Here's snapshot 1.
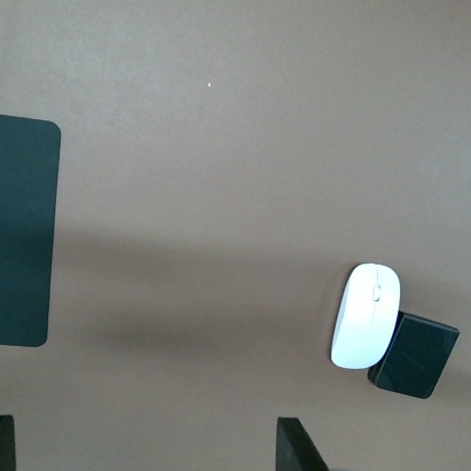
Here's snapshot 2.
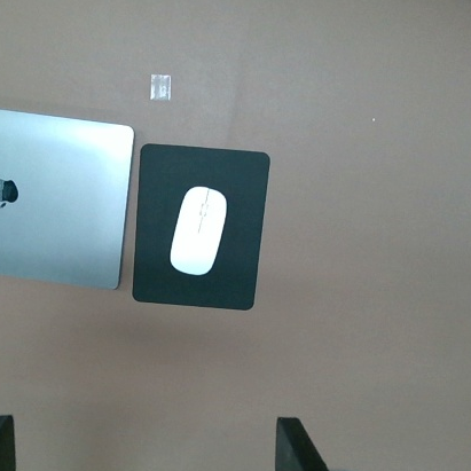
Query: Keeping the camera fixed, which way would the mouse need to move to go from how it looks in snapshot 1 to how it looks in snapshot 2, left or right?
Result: left
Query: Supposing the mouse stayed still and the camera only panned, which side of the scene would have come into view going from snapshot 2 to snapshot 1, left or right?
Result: left
